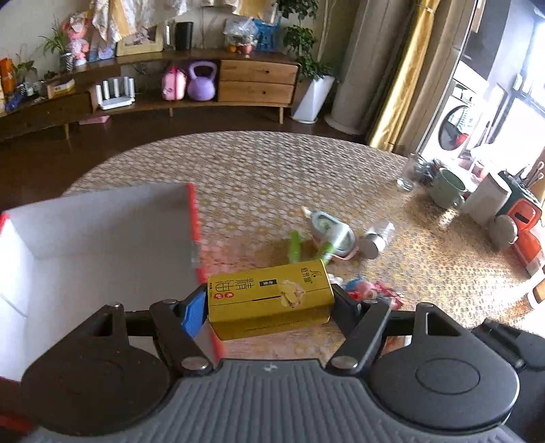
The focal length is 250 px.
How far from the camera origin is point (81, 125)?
4.682 feet

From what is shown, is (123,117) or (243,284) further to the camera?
(123,117)

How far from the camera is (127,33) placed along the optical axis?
3.581ft

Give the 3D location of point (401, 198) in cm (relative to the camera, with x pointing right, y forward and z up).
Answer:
(30.0, 52.7, 6.6)

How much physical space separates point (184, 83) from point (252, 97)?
0.454 m

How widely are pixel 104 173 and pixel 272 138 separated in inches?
15.34

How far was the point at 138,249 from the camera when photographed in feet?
1.030

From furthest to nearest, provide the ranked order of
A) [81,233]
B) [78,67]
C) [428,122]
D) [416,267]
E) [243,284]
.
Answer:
[428,122] > [78,67] > [416,267] > [81,233] > [243,284]

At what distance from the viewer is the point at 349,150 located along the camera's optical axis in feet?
2.061

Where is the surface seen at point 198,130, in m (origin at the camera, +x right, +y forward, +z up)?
(-0.461, 1.524, 0.623)

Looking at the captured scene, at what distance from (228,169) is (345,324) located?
422 mm

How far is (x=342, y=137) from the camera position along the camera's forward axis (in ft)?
5.767

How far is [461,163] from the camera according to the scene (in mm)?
2012

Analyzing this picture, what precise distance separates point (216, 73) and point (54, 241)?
4.835ft

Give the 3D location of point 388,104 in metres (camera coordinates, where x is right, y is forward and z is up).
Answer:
(0.799, 1.447, 0.828)

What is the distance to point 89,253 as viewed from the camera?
29.6 cm

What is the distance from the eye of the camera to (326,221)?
0.373 meters

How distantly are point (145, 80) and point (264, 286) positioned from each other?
194.2 centimetres

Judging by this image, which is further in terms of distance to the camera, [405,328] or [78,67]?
[78,67]

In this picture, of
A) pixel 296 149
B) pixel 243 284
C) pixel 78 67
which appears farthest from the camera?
pixel 78 67

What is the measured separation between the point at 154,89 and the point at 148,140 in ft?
1.575

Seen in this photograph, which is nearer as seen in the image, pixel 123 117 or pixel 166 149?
pixel 166 149

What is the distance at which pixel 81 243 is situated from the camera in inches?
10.99
